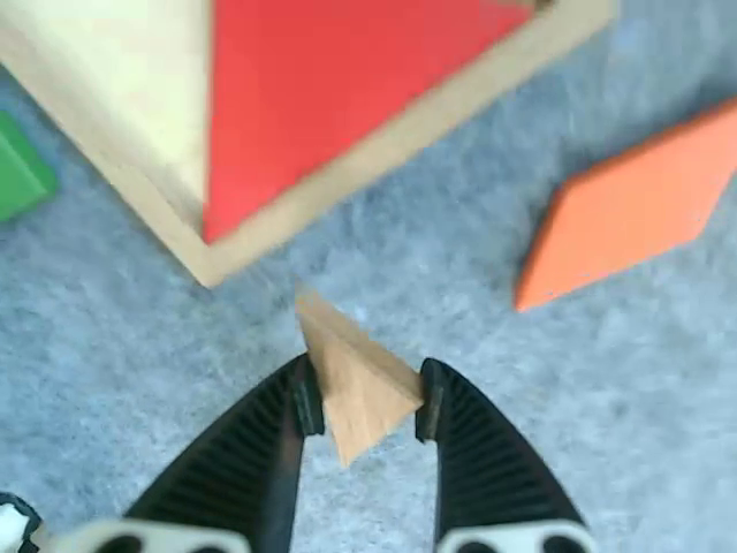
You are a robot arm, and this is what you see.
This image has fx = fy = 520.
| point x=501, y=145 camera depth | 13 cm |
| point x=172, y=20 distance to camera | 12 cm |
| camera-to-point x=453, y=63 distance | 12 cm |
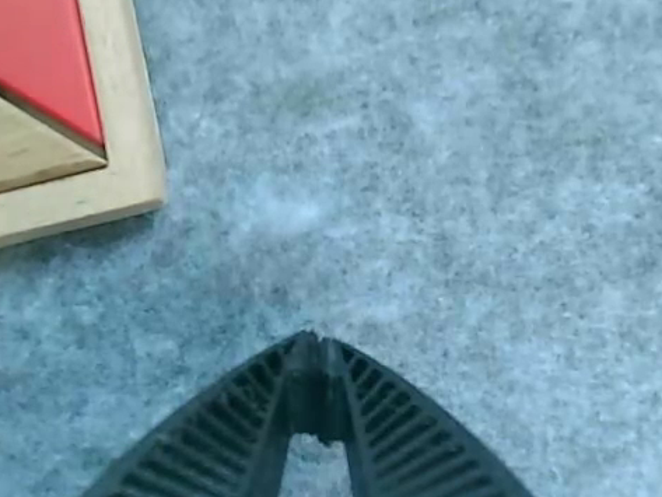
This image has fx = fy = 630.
| point x=322, y=312 camera depth | 14 cm |
| point x=160, y=364 distance to camera | 14 cm |
| camera-to-point x=235, y=32 distance | 15 cm |
